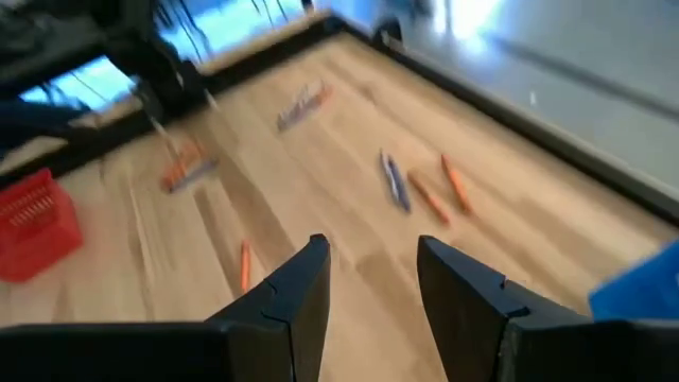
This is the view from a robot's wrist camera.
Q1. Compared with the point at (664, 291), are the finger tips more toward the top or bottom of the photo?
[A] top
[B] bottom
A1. [A] top

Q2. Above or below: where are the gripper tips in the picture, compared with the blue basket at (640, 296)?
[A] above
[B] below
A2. [A] above

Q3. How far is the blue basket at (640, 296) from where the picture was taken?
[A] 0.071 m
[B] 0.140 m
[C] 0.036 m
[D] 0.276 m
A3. [D] 0.276 m

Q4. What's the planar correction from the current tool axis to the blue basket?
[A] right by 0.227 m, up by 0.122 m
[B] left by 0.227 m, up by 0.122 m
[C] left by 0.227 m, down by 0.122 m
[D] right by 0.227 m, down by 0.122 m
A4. [D] right by 0.227 m, down by 0.122 m

